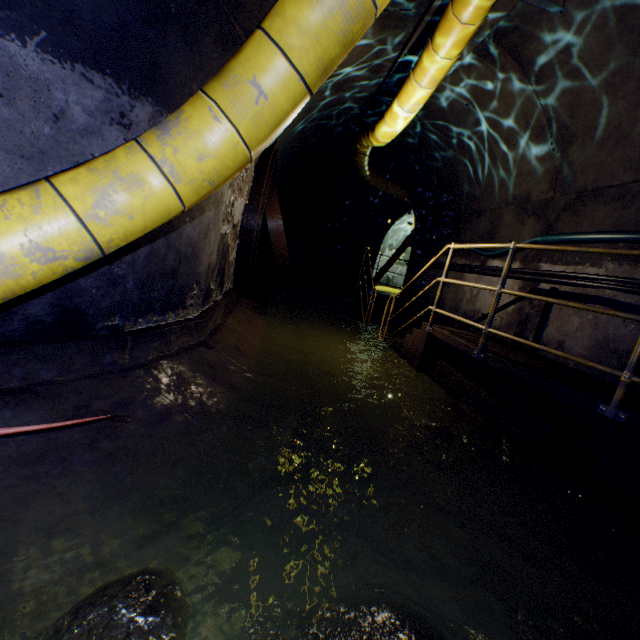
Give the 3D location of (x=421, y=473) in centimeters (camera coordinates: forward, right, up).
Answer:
(279, 88, -134)

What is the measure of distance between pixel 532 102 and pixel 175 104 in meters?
4.81

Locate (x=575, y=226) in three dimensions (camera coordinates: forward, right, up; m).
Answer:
(4.34, 3.46, 1.27)

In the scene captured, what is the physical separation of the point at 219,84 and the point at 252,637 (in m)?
2.51

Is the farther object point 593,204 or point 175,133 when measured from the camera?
point 593,204

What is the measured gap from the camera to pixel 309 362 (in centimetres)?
462

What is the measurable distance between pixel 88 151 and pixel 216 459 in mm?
2081

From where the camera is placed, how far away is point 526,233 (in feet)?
17.0

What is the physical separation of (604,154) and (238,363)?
199 inches

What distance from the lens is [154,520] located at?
5.30 feet

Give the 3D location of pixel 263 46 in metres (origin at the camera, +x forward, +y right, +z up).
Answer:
(1.61, -0.28, 1.38)

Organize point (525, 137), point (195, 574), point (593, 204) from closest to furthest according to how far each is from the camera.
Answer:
point (195, 574)
point (593, 204)
point (525, 137)

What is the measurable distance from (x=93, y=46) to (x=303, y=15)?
1.21 meters

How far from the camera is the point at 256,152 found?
189 centimetres

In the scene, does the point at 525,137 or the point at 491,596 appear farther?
the point at 525,137

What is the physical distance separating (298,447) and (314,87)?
8.46 ft

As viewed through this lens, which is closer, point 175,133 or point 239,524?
point 175,133

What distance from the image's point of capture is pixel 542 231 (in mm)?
4871

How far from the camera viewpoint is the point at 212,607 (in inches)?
56.0

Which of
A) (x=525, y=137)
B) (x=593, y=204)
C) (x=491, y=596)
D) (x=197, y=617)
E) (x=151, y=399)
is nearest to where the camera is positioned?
(x=197, y=617)

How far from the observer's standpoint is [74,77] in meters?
1.77

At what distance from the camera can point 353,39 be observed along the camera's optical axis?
66.0 inches

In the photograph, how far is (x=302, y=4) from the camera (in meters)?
1.53
